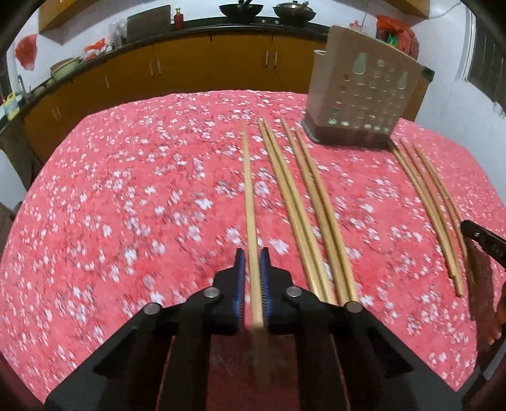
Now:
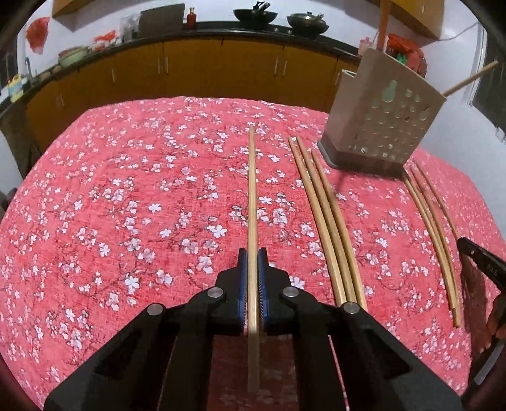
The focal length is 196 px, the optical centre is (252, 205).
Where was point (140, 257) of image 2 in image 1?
[137, 232]
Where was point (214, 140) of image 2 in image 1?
[202, 129]
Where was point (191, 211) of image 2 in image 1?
[181, 189]
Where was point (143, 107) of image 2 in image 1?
[137, 107]
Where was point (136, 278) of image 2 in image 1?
[134, 250]
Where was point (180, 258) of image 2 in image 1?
[172, 229]
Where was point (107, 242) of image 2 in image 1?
[110, 224]
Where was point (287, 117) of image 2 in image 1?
[272, 102]
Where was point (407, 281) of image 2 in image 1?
[398, 246]
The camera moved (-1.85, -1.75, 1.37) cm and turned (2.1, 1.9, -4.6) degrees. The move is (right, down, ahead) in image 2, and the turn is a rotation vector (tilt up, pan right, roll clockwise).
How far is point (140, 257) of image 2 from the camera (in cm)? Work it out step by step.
In image 1: (137, 232)
Lens distortion: too large to triangulate
Depth by eye ≈ 11.7 cm
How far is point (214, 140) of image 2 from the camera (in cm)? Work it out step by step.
In image 1: (202, 129)
Lens distortion: too large to triangulate
Depth by eye ≈ 21.2 cm
